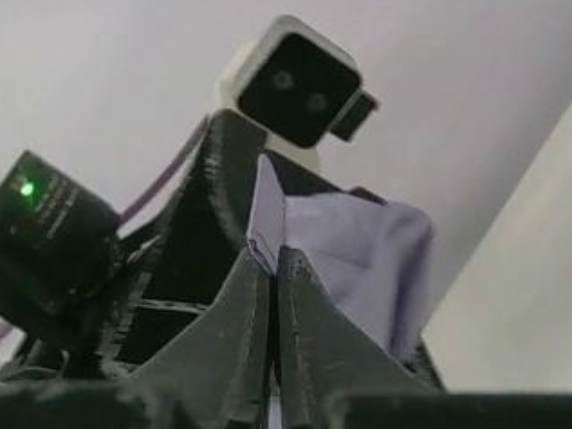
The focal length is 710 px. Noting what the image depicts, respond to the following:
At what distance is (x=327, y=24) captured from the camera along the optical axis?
2.389 feet

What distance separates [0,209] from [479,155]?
0.598 m

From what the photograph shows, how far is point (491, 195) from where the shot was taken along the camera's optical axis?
0.798m

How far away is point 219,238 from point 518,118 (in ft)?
1.971

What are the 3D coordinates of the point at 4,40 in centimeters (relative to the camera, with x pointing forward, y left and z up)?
(71.4, 29.3, 18.2)

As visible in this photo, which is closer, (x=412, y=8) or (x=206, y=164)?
(x=206, y=164)

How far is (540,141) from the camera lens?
0.781 meters

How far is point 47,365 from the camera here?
343 millimetres

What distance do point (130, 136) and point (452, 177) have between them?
35.7 centimetres

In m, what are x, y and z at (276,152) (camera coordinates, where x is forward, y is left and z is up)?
(0.286, 0.005, 0.026)

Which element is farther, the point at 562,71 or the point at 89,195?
the point at 562,71

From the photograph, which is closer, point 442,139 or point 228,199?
point 228,199

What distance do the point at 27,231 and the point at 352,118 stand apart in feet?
0.473

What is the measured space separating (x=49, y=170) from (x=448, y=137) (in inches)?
21.77

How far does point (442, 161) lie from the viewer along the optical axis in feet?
2.569

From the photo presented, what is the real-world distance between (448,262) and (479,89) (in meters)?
0.202

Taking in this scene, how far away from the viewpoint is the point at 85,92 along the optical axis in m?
0.737

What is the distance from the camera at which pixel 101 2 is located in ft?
2.321

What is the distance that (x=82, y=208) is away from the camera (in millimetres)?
305

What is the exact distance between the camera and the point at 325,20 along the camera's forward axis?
727mm

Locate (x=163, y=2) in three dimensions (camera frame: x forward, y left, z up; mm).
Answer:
(711, 128, 219)
